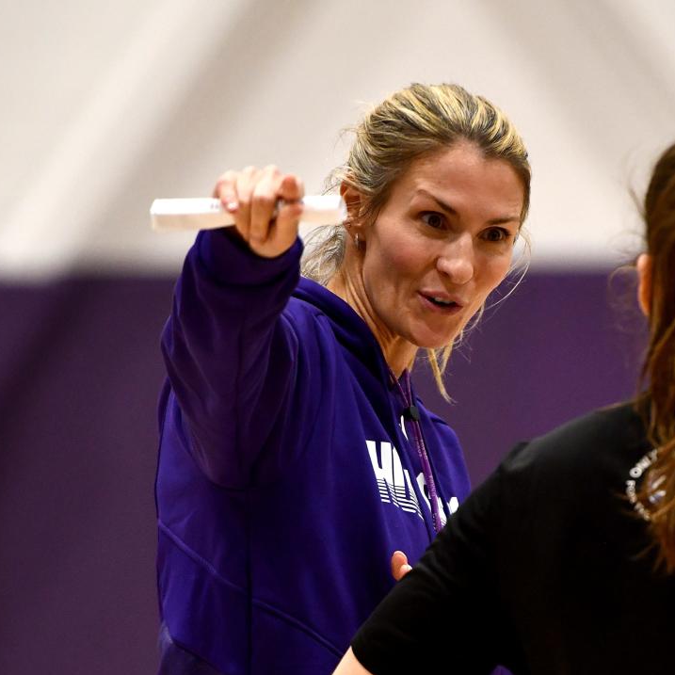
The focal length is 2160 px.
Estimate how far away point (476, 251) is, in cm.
258.8
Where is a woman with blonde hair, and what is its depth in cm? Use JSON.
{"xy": [313, 570], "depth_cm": 230.3}
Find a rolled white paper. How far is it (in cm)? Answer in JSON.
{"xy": [223, 218], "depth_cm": 207.0}
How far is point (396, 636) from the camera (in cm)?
193.7
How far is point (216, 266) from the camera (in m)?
2.106
